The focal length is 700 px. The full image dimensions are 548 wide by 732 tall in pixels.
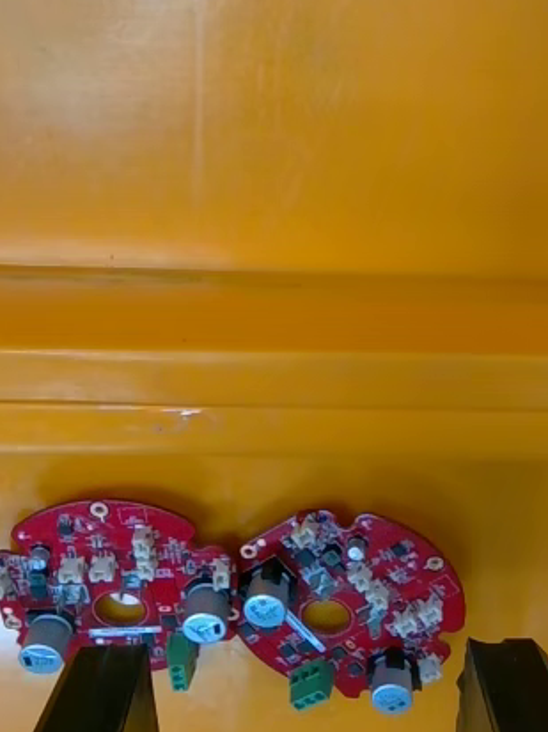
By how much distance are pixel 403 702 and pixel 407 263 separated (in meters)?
0.167

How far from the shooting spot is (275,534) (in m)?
0.260

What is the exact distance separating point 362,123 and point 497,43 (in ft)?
0.156

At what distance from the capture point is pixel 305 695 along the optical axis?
27.7 centimetres

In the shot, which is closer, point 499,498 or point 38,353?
point 38,353

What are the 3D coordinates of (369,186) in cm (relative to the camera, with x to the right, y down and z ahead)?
(3.1, -5.8, 22.3)

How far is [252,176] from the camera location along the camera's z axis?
22.2 cm

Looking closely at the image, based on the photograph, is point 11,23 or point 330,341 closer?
point 330,341

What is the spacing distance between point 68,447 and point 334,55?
0.139 m

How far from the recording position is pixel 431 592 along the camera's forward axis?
0.864ft

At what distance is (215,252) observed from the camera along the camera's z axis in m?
0.231

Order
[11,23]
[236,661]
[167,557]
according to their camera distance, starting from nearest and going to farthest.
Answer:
1. [11,23]
2. [167,557]
3. [236,661]

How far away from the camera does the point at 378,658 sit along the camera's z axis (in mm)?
278

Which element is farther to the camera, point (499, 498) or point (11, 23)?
point (499, 498)

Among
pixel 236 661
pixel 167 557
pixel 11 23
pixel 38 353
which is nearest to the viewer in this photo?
pixel 38 353

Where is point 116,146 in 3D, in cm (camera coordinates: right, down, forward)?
(-5.0, -7.0, 22.0)

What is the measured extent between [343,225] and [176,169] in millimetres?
57

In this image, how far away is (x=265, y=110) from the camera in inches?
8.47

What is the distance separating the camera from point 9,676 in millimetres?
296

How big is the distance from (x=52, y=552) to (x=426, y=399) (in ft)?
0.505

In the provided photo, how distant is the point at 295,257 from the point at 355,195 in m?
0.028

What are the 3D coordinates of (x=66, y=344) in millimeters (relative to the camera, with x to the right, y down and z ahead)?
(-52, -6, 179)

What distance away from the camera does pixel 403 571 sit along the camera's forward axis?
0.260 metres
